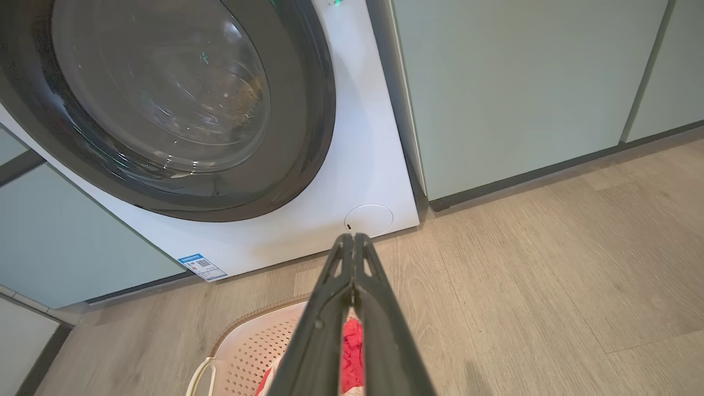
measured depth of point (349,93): 16.8 in.
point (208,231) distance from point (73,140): 11.2 in.
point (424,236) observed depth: 25.9 in.
